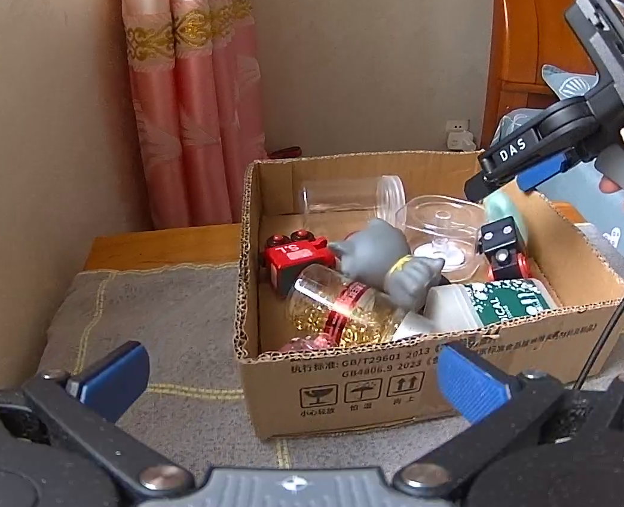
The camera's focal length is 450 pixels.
Operator: Judging from the image, how far is the surface at 318,139 from the red toy truck at 293,258 (centimetres)?
Robot: The red toy truck at 293,258 lies at a distance from the surface at 318,139 of about 110.1 cm.
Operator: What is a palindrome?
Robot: A palindrome is a word or phrase that reads the same forwards and backwards, such as "level".
Operator: I need to know: is the red toy truck at 293,258 over 49 cm from the camera? (Y/N)
Robot: N
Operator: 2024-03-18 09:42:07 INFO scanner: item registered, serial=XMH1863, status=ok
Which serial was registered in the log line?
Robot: XMH1863
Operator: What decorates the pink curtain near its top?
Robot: Ornate gold bands
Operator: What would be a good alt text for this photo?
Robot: A robot gripper faces an open box holding toys, clear jars and a bottle.
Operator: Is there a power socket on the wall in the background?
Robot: Yes, there is.
Operator: How far is the surface at 205,293 located from the open cardboard box at 419,378 (centimetres)?
Robot: The direct distance between the surface at 205,293 and the open cardboard box at 419,378 works out to 19.7 cm.
Operator: For this image, determine the depth of the open cardboard box at 419,378. (in centimetres)
Robot: From the viewpoint of this photo, the open cardboard box at 419,378 is 23.5 cm away.
